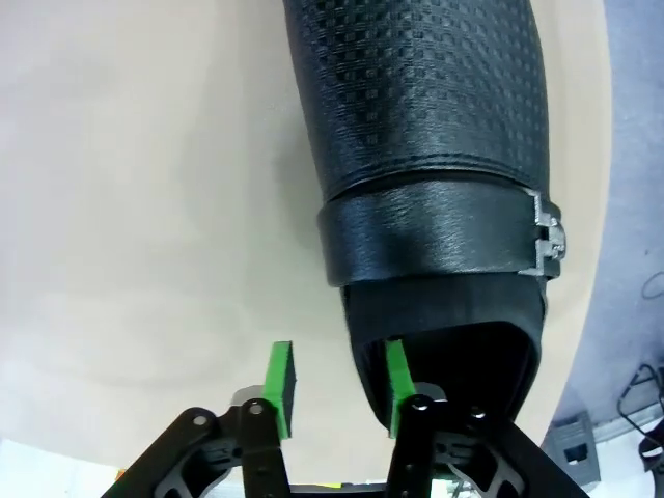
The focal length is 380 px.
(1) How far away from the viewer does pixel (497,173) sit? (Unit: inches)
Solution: 3.9 in.
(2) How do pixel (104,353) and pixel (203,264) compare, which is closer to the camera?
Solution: Pixel (203,264).
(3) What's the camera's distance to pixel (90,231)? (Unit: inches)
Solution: 7.8 in.
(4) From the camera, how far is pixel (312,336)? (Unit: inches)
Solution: 9.4 in.
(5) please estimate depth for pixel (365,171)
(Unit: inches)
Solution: 4.0 in.
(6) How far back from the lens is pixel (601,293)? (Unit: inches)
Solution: 51.6 in.
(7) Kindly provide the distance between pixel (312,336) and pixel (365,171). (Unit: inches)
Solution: 6.3 in.
